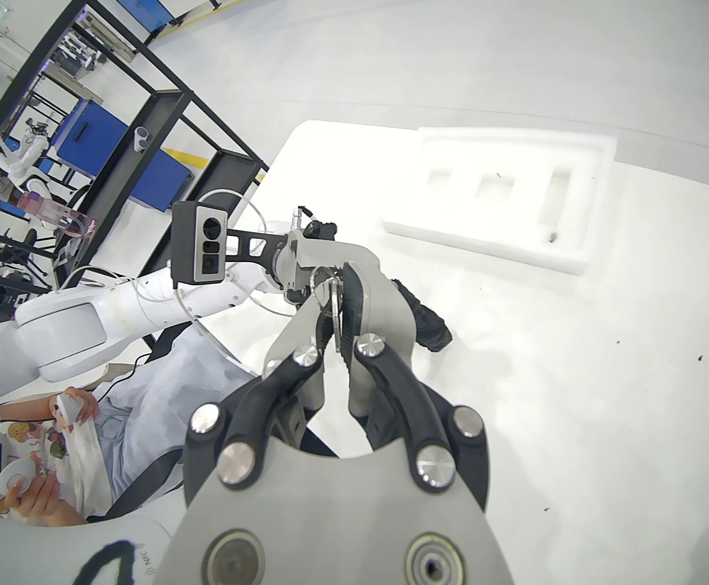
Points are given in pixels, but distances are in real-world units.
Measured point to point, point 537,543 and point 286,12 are 3773 millimetres apart.
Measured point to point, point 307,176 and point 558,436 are 675 millimetres apart.
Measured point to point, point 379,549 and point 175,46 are 5707 millimetres apart.
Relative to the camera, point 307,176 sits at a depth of 651 millimetres.
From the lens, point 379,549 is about 45 millimetres away.
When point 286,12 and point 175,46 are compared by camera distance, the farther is point 175,46.
